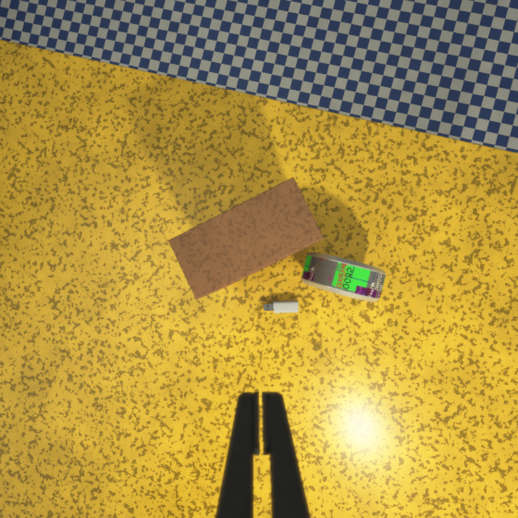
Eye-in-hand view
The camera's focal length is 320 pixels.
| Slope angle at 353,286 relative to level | 8 degrees |
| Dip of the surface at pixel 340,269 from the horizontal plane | 14 degrees |
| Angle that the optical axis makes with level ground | 85 degrees |
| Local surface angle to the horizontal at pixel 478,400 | 0 degrees |
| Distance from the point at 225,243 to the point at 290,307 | 15.7 cm |
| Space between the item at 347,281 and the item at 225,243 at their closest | 0.7 cm |
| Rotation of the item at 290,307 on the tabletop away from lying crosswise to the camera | 2 degrees |
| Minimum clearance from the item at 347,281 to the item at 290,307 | 2.7 cm |
